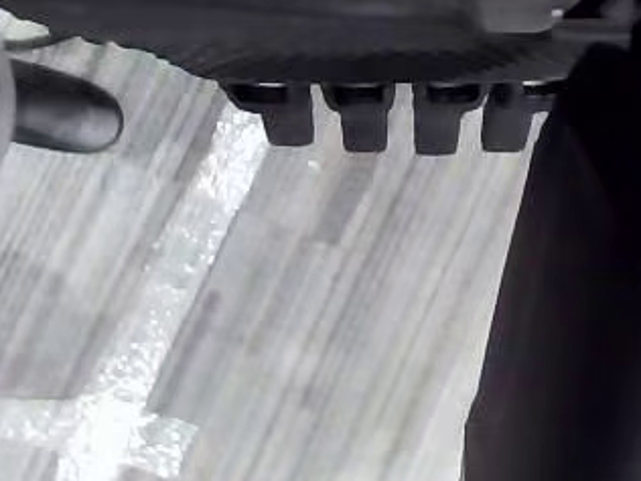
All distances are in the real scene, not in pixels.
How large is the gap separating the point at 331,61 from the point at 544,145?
0.031 m

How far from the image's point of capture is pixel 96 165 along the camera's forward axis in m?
0.594

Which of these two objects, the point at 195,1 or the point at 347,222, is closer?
the point at 195,1

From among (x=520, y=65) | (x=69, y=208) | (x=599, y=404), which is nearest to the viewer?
(x=599, y=404)

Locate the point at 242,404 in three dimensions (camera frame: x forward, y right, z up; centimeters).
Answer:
(68.3, -8.0, -17.5)

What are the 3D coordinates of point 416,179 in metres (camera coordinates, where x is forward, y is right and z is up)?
(0.666, 0.108, 0.067)

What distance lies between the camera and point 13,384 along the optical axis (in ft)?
2.054

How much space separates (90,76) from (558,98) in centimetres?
57.4

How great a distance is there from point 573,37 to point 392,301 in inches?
25.30

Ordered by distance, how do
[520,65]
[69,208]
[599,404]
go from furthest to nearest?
[69,208], [520,65], [599,404]

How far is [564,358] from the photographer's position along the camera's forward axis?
0.189 feet

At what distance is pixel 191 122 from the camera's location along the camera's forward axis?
1.977ft

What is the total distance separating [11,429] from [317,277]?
0.319 m

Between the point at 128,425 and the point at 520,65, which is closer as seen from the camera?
the point at 520,65

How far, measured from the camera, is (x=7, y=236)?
59.2cm

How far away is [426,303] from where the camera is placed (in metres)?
0.712

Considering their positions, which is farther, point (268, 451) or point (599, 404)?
point (268, 451)

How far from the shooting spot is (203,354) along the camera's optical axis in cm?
65.9

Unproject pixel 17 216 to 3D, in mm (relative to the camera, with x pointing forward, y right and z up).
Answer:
(590, -270, 24)

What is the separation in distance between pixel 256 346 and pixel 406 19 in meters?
0.633

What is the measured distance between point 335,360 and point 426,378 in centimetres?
12.3

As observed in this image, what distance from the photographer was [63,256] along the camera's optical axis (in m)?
0.608

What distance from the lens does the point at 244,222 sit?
0.636 meters
